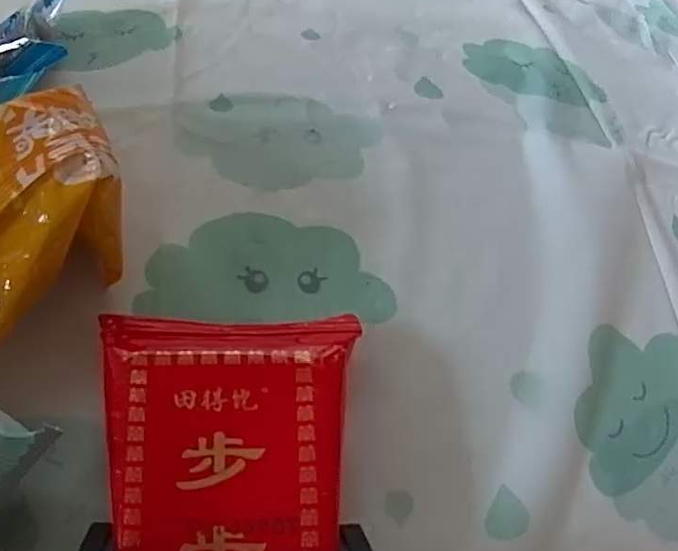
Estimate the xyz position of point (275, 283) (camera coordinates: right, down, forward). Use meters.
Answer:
(-0.017, 0.002, 0.152)

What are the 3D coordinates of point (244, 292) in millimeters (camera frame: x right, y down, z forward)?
(-25, 4, 149)

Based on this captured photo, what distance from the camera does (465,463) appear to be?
13.7 cm

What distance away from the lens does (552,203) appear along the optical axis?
192mm

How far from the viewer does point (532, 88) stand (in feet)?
0.746

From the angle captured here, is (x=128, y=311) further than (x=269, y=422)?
Yes

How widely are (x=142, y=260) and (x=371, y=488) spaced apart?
8.4 centimetres

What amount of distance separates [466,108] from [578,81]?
0.077 meters

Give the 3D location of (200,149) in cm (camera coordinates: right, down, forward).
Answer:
(-4.1, -4.0, 17.3)

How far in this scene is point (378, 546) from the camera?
12.2cm

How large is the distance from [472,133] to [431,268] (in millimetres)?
65

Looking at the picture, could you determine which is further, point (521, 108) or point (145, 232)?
point (521, 108)

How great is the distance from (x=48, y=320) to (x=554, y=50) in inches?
9.73

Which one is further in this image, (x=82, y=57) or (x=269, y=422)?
(x=82, y=57)

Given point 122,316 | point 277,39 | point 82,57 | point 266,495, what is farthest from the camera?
point 277,39

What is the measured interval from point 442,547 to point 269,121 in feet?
0.451

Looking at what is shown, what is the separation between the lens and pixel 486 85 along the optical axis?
220mm

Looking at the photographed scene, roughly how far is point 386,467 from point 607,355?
8.2 centimetres

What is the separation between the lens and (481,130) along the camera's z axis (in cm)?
20.3

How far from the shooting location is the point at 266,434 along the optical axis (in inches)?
4.51

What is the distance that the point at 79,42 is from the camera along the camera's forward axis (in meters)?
0.195

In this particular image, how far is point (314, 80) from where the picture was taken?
0.656 ft

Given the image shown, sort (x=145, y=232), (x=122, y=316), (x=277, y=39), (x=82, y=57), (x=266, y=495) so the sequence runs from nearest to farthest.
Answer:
(x=266, y=495), (x=122, y=316), (x=145, y=232), (x=82, y=57), (x=277, y=39)
